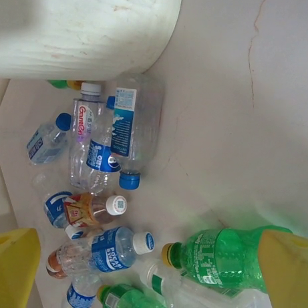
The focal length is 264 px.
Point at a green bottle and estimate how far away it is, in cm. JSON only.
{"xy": [227, 258], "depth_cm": 26.2}
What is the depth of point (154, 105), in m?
0.356
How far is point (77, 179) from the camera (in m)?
0.456
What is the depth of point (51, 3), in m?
0.218
